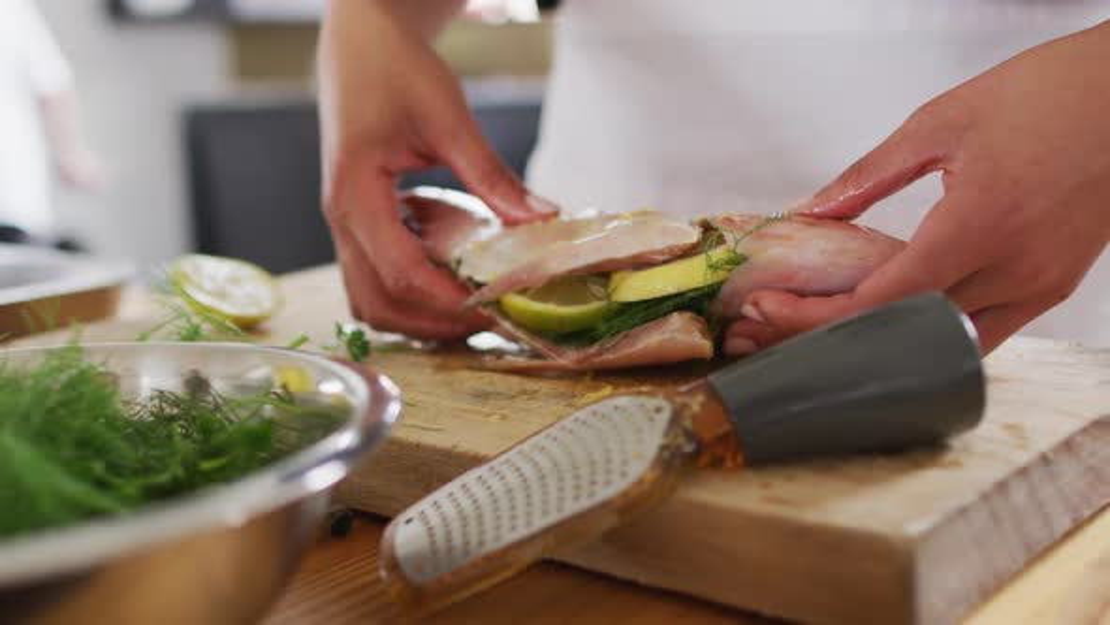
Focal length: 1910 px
Input: What's the depth to the lemon wedge @ [674, 275]?
Output: It's roughly 71.8 centimeters from the lens.
Input: What's the depth to the grater metal surface @ [533, 486]?
Output: It's roughly 56.0 centimeters from the lens.
Input: What's the depth to the grater black handle?
Output: It's roughly 56.9 centimeters from the lens.
Input: What's the depth to the spot at [1054, 512]?
Output: It's roughly 59.7 centimeters from the lens.
Input: What's the depth to the spot at [836, 144]?
Output: It's roughly 94.9 centimeters from the lens.
Input: What's the depth to the spot at [713, 514]?
Output: It's roughly 57.2 centimeters from the lens.
